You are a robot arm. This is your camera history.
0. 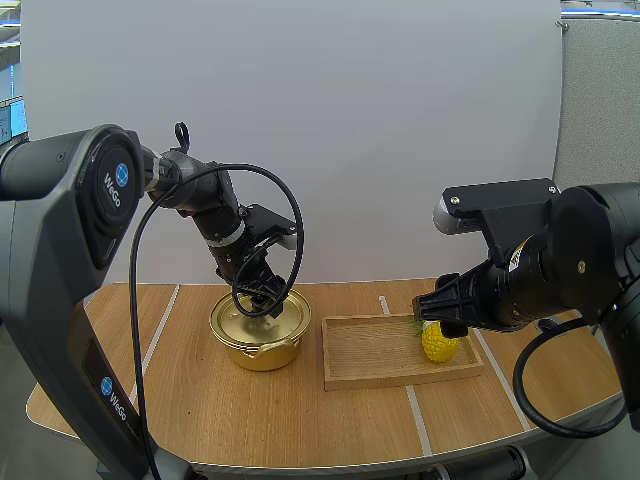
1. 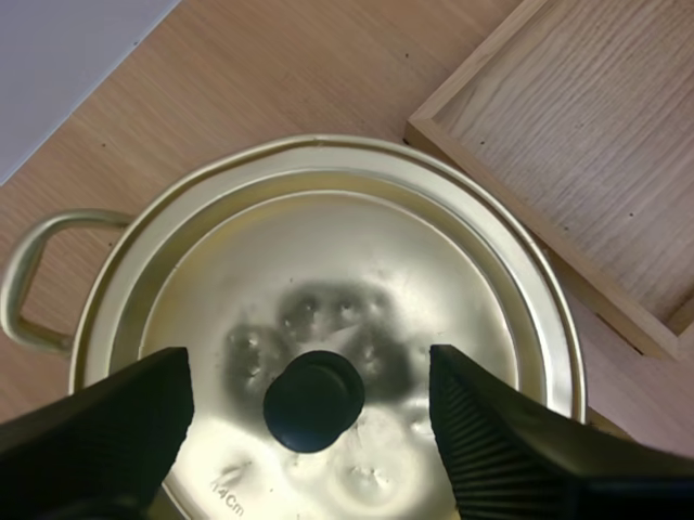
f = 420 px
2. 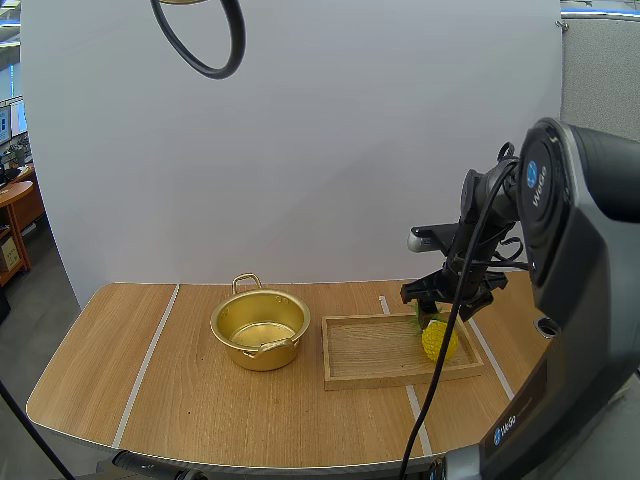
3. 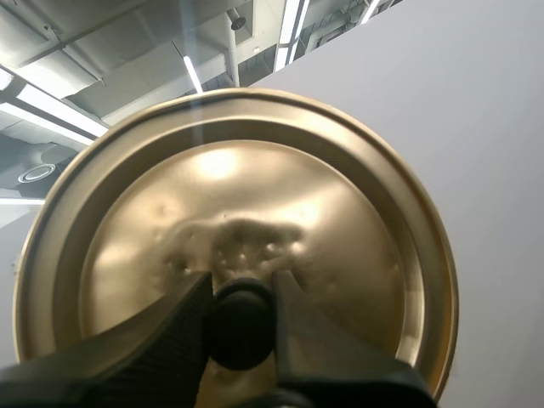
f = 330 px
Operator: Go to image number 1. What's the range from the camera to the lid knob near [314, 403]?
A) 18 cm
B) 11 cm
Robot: B)
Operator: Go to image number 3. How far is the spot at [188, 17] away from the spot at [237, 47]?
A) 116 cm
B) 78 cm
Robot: B)
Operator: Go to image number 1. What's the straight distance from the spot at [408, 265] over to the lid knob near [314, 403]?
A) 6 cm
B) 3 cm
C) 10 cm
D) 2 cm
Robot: A)
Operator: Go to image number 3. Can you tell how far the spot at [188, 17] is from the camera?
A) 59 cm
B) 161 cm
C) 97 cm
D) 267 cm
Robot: D)
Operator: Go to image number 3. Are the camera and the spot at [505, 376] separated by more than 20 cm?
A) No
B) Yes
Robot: B)
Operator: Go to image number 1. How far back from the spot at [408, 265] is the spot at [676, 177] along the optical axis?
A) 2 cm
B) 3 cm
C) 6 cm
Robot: C)
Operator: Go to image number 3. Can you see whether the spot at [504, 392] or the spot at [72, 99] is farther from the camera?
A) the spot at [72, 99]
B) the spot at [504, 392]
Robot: A)
